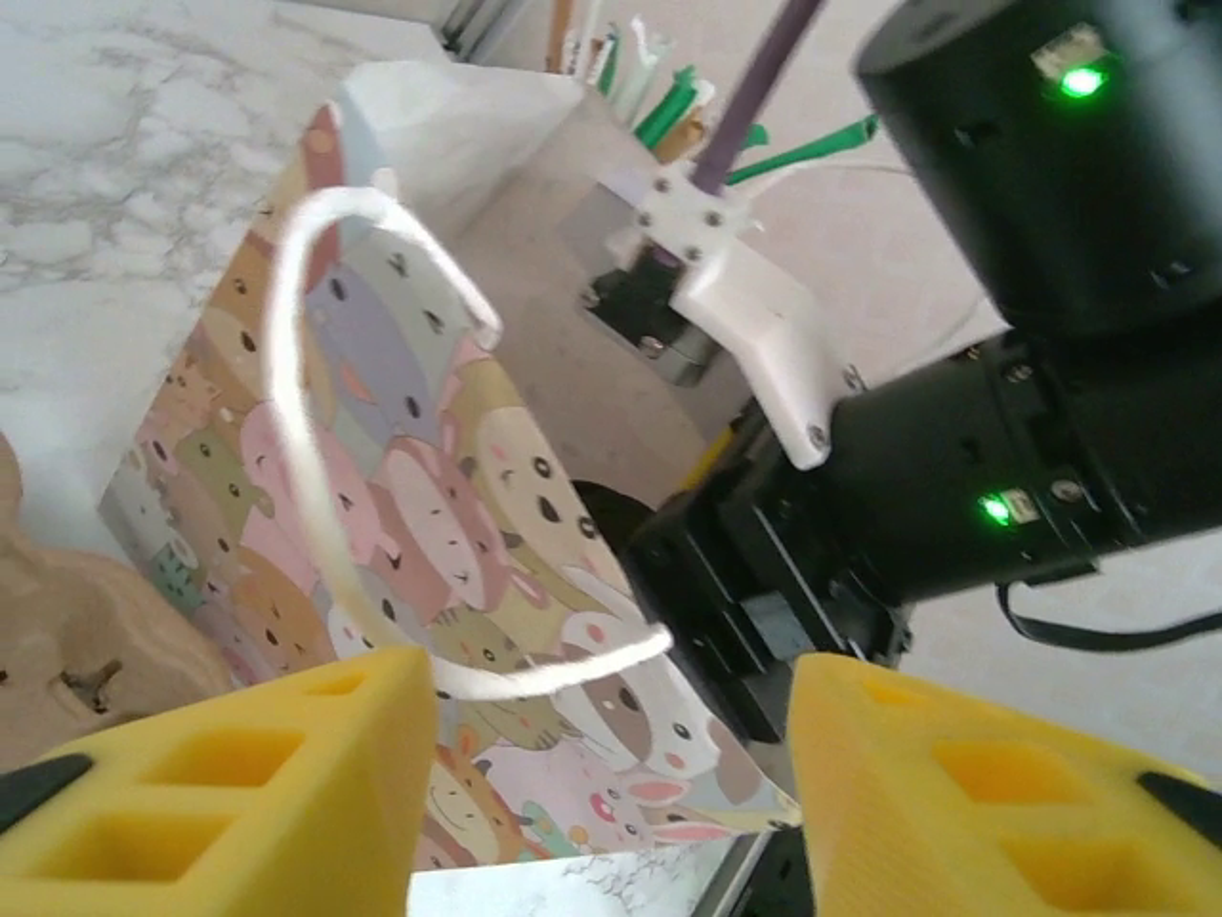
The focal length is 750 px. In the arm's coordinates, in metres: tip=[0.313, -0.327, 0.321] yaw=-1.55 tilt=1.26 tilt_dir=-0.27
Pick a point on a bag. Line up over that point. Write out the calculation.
Bag: pixel (478, 545)
Spot straight below the gripper: (87, 884)
Offset right in the picture: about 0.025 m
Offset up in the picture: about 0.065 m
Picture right, in the arm's axes = (cos(yaw), sin(yaw)) = (cos(-1.55), sin(-1.55)) = (0.021, -1.000)
Picture up, in the arm's axes = (-sin(yaw), cos(yaw)) = (1.000, 0.021)
Move = offset right * picture right + offset up * picture up = 0.025 * (0.021, -1.000) + 0.065 * (1.000, 0.021) = (0.066, -0.024) m
Goal = tip + move = (0.313, -0.327) + (0.066, -0.024) = (0.379, -0.351) m
Distance to move = sqrt(0.066^2 + (-0.024)^2) = 0.070 m
Already lined up (within 0.02 m)? 0.070 >= 0.02, so no
